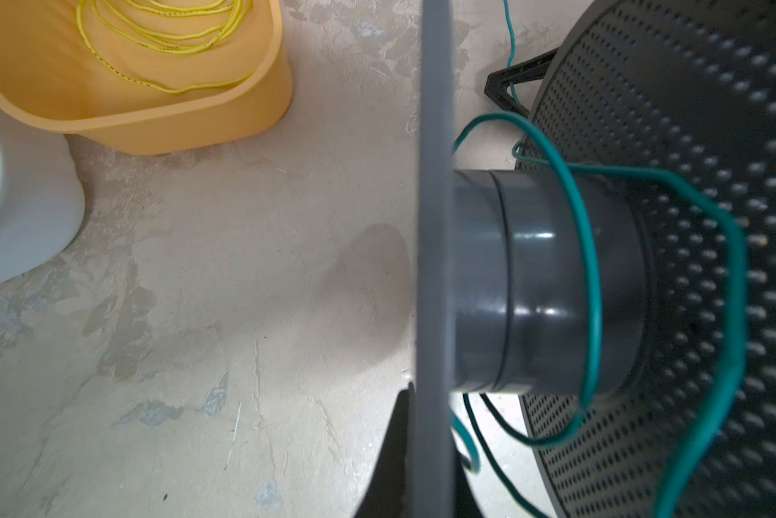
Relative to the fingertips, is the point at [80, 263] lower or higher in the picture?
Higher
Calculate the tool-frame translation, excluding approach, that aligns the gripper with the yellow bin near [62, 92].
Left 24 cm, then up 7 cm
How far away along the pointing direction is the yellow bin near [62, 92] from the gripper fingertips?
16 cm
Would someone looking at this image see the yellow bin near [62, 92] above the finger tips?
Yes
